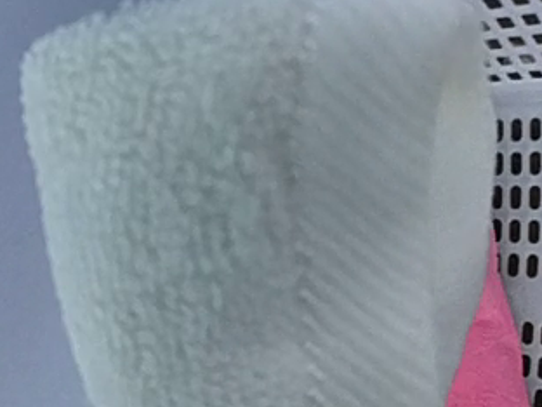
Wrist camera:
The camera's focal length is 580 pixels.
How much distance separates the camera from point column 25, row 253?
It's about 29.0 cm away.
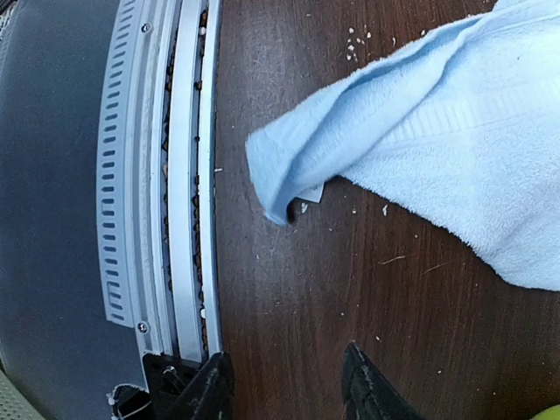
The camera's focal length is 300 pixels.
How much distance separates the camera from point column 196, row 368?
It's about 21.8 cm away.
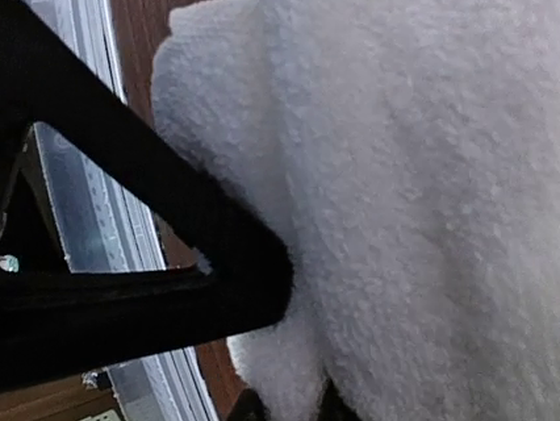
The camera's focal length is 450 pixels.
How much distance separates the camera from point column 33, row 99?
It's about 5.1 cm away.
